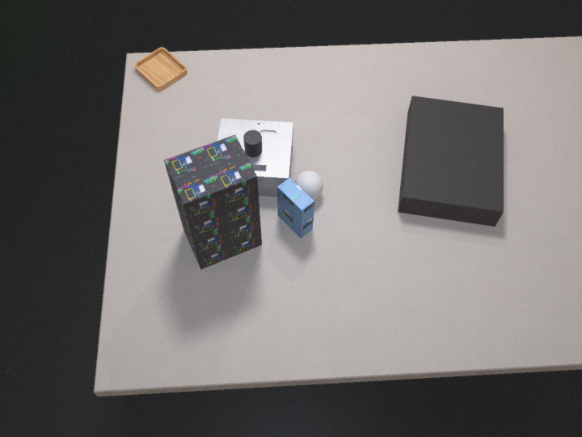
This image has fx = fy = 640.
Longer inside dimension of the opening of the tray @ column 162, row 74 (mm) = 85 mm
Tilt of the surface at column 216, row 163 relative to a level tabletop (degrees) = 0°
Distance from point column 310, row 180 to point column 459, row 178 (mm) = 280 mm
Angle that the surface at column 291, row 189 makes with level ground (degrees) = 0°
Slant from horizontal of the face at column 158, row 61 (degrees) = 0°
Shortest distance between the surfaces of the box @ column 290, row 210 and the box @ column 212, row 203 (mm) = 53 mm
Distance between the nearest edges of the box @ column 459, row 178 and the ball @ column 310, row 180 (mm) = 148 mm
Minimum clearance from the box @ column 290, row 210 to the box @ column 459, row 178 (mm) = 168 mm
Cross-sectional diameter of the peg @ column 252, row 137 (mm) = 34 mm
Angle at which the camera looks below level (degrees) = 60°
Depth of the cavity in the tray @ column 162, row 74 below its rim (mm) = 11 mm
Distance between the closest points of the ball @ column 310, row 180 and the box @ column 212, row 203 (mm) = 99 mm
